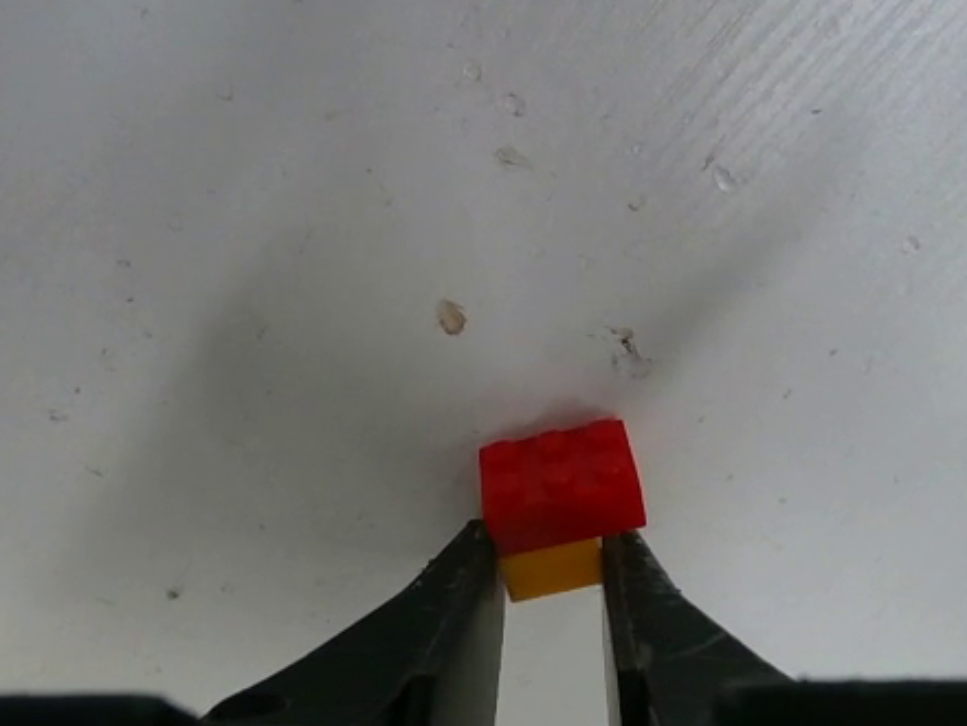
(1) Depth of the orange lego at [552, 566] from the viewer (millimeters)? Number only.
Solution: 134
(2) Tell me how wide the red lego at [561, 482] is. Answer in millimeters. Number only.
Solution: 24
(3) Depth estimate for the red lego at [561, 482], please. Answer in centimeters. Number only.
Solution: 13
